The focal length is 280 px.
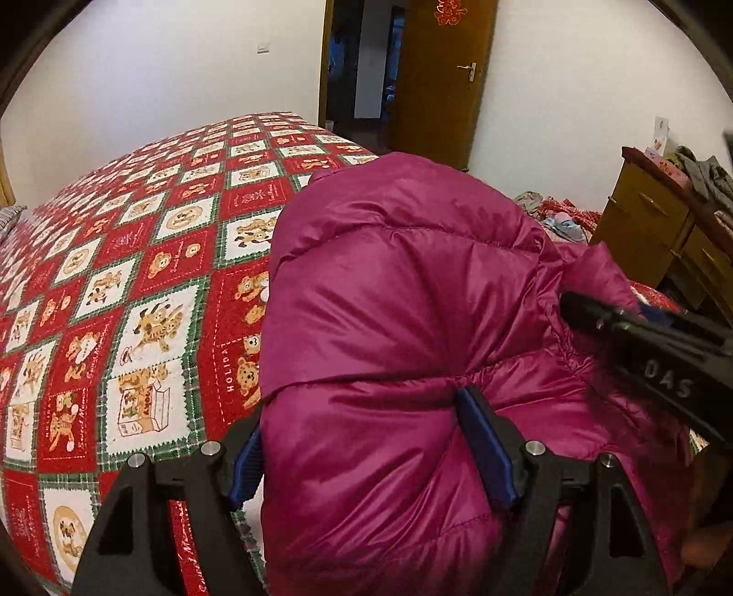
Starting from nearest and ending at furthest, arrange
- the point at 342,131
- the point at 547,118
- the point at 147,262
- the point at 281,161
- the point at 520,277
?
1. the point at 520,277
2. the point at 147,262
3. the point at 281,161
4. the point at 547,118
5. the point at 342,131

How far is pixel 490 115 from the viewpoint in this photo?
148.9cm

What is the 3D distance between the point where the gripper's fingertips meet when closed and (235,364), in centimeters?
9.1

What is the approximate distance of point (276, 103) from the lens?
156.4 centimetres

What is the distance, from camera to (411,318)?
99mm

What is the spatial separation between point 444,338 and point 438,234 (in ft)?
0.146

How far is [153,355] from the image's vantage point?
159 mm

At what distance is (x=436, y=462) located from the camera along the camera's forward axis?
8.0 centimetres

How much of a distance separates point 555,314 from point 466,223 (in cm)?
6.7

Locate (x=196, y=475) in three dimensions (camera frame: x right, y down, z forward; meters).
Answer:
(-0.046, 0.042, 0.055)

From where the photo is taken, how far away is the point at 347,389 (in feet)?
0.272

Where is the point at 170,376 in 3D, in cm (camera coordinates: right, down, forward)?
(-13.3, 4.0, 15.1)

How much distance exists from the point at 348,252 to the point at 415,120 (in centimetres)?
261.0

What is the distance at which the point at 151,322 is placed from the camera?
178 millimetres

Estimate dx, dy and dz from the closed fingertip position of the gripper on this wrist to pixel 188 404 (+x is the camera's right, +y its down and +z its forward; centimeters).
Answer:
(-11.1, 1.9, 1.0)

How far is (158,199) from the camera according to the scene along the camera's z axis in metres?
0.330

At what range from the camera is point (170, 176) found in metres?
0.404

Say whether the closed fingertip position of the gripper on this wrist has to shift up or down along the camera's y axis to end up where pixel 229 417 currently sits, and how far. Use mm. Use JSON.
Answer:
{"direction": "down", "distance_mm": 23}

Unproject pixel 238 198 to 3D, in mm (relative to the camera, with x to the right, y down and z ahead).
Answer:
(-170, -153, 316)

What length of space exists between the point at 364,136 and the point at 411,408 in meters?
3.659

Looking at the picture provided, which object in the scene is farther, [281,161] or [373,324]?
[281,161]

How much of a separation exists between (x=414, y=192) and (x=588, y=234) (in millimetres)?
1433

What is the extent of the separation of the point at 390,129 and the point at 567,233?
209.3 cm

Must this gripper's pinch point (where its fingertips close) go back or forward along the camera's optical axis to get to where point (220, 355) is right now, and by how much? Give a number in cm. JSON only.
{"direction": "forward", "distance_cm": 3.5}

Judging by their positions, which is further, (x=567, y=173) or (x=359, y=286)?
(x=567, y=173)

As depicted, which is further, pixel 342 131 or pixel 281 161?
pixel 342 131

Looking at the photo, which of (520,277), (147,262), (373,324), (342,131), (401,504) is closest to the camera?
(401,504)
